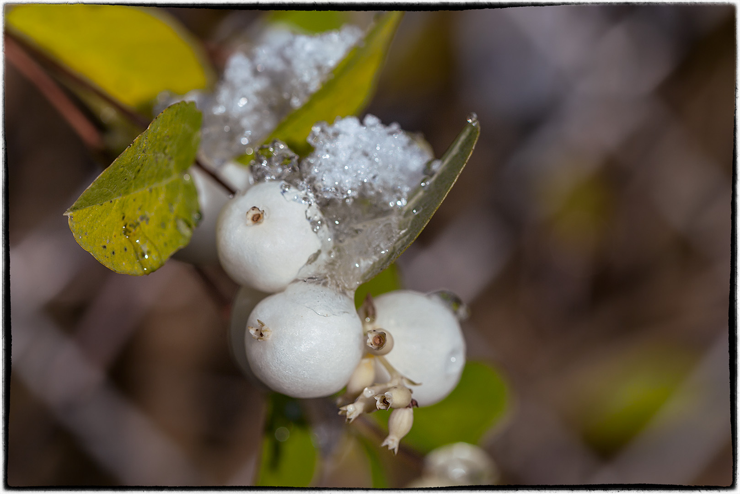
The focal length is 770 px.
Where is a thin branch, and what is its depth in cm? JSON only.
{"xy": [69, 106], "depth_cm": 8.5}
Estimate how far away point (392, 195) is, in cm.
6.5
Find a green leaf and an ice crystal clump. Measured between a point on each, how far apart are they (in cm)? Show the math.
Green leaf: at (116, 46), depth ≈ 8.3 cm
Ice crystal clump: at (265, 89), depth ≈ 8.0 cm
Offset in the image plane ≈ 1.8 cm
Depth offset = 8.3 - 8.0 = 0.3 cm
Straight-line distance = √(offset in the image plane² + depth offset²) = √(1.8² + 0.3²) = 1.8 cm
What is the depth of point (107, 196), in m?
0.058
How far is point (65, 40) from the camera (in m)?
0.082
